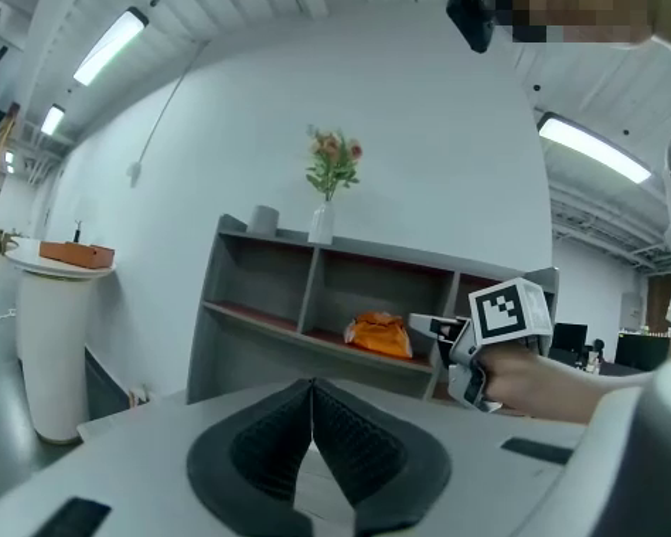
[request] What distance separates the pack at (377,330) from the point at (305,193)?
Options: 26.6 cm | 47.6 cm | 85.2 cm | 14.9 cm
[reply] 47.6 cm
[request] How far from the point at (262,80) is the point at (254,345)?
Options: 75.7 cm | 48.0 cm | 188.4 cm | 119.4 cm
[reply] 119.4 cm
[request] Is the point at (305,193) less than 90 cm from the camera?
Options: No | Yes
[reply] Yes
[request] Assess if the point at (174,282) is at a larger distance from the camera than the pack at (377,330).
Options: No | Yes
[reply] Yes
